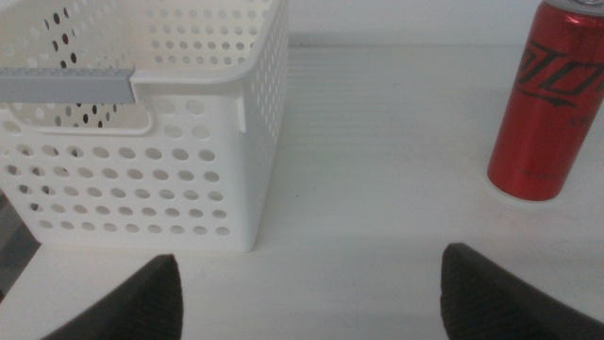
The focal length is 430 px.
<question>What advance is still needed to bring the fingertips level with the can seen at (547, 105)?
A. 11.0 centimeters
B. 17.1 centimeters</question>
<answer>B</answer>
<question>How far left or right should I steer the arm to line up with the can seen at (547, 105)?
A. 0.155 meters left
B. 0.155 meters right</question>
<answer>B</answer>
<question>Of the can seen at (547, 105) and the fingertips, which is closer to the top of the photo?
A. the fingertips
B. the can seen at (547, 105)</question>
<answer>B</answer>
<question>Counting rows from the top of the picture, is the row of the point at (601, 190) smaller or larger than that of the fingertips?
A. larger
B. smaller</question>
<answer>B</answer>
